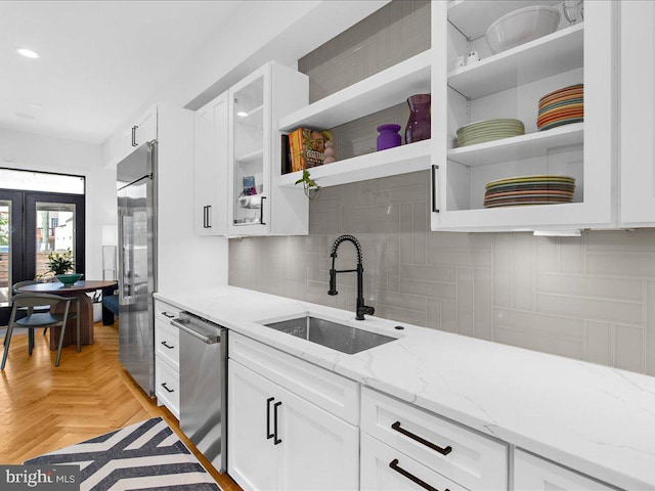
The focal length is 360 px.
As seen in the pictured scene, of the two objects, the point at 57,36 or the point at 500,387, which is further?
the point at 57,36

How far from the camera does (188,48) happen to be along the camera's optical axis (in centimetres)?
303

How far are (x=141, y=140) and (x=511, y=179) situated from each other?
3.14m

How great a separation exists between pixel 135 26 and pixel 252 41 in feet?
3.57

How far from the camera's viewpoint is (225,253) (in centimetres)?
325

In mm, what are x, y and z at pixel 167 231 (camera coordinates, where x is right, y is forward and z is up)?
(-1245, 2811, 107)

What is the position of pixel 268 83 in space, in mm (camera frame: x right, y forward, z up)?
(-350, 2152, 966)

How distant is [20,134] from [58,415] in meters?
4.39

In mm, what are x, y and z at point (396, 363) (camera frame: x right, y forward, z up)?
(232, 1215, -397)

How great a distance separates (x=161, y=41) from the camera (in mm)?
2920

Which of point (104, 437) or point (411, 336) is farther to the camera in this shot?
point (104, 437)

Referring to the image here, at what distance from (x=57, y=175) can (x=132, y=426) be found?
470 centimetres

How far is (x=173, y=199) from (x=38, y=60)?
1.90 meters

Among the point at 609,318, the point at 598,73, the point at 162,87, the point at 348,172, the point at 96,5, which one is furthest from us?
the point at 162,87

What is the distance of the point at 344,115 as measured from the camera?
1969mm

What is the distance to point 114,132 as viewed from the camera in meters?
5.18

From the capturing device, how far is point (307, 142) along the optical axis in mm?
2055

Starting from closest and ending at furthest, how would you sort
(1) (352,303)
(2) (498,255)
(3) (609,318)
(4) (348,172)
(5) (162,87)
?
(3) (609,318) < (2) (498,255) < (4) (348,172) < (1) (352,303) < (5) (162,87)

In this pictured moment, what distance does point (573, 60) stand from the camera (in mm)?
1040

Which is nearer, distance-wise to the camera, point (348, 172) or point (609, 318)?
point (609, 318)

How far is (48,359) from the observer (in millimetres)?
3883

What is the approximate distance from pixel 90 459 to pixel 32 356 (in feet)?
8.58

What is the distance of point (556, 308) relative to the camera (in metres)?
1.32
